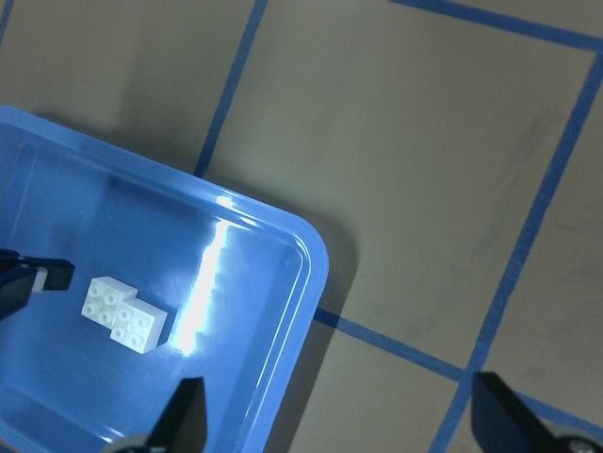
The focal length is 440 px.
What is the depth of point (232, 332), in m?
0.346
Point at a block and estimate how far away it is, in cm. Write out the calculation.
Location: (138, 320)
Edge pixels: (115, 317), (160, 333)
Apparent size = sqrt((160 - 115)^2 + (333 - 317)^2) = 48 px
Real size ≈ 3.7 cm
Distance = focal length * real size / apparent size = 440 * 3.7 / 48 = 33.9 cm
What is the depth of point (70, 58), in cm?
38.5
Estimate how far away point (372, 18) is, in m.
0.320
